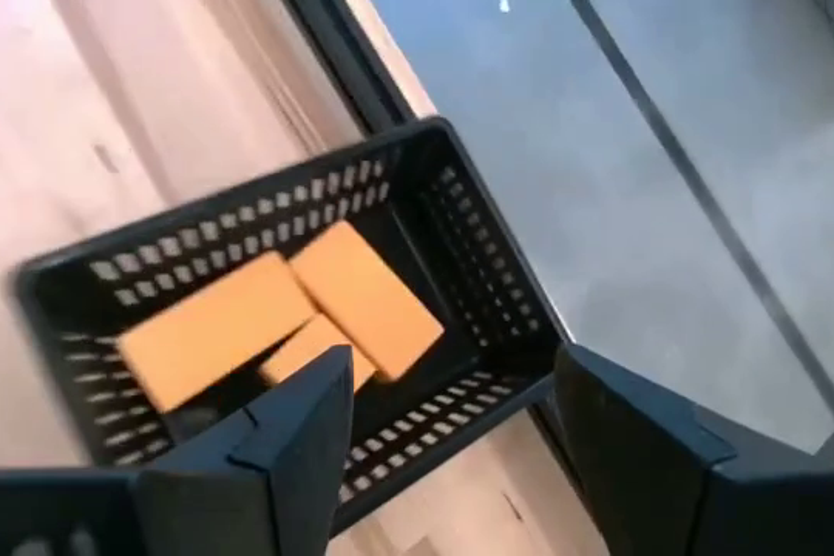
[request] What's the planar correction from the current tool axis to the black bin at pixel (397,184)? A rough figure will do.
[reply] 18mm left, 16mm up
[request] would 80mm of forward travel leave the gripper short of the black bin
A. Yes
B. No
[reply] A
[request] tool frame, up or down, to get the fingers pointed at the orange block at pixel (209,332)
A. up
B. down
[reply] B
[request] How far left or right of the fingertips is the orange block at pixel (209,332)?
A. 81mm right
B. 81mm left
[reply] B
